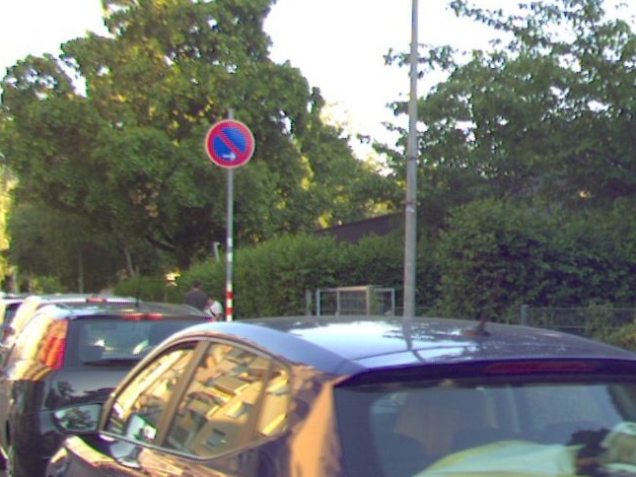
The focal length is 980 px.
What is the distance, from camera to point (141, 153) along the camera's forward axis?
33.1 metres

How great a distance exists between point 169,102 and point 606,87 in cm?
2148

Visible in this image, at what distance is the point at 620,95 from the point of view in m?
13.2

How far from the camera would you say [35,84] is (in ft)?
113

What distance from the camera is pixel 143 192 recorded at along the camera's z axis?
3472cm

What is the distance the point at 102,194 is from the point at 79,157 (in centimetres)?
151

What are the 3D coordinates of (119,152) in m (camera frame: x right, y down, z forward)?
(-5.44, -2.37, 30.71)

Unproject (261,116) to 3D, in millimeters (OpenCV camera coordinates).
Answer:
(-1590, -3739, 32937)

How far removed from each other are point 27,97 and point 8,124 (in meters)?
1.20

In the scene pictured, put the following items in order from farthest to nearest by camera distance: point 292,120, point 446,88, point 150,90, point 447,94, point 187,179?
1. point 150,90
2. point 292,120
3. point 187,179
4. point 447,94
5. point 446,88

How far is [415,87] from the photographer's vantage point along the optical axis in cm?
1285

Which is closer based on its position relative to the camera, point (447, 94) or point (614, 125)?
point (614, 125)

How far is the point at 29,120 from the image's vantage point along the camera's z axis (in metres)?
33.3

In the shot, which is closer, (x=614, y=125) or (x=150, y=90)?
(x=614, y=125)

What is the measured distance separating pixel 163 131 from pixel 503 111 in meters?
21.9

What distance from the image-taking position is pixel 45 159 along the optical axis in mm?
33224

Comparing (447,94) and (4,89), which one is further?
(4,89)

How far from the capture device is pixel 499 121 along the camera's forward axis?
13807mm

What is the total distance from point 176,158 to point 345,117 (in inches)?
1981

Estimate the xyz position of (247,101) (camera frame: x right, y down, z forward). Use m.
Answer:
(-2.02, -4.29, 33.47)

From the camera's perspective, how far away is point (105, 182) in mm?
34759

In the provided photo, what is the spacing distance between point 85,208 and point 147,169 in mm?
5271

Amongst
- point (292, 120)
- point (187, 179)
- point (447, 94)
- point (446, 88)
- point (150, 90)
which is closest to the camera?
point (446, 88)
